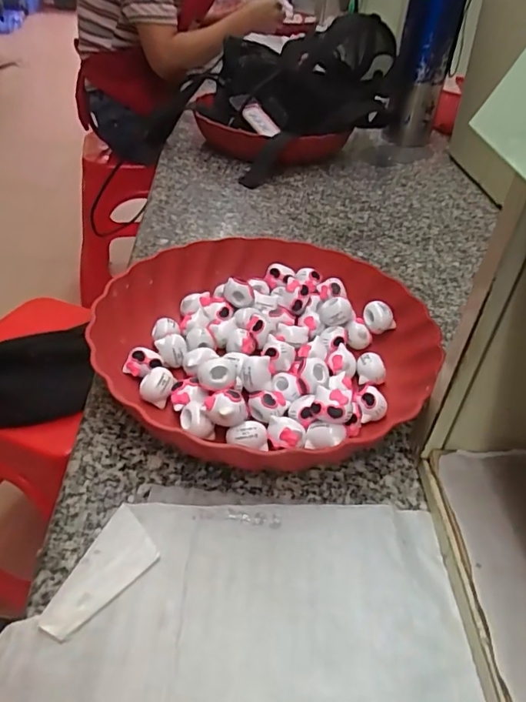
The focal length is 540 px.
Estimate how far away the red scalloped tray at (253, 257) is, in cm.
39.6
